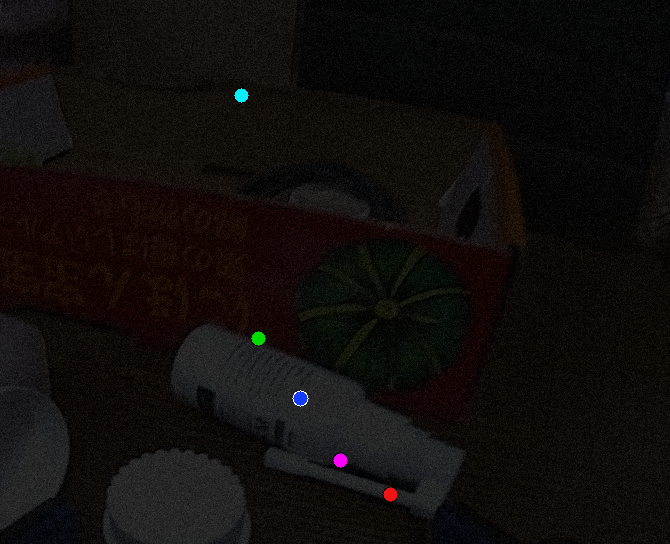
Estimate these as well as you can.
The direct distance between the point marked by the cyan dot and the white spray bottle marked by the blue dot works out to 0.29 m.
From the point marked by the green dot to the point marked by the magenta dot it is 0.06 m.
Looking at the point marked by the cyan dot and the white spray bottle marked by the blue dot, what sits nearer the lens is the white spray bottle marked by the blue dot.
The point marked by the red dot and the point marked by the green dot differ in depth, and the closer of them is the point marked by the red dot.
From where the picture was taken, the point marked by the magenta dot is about 0.19 m away.
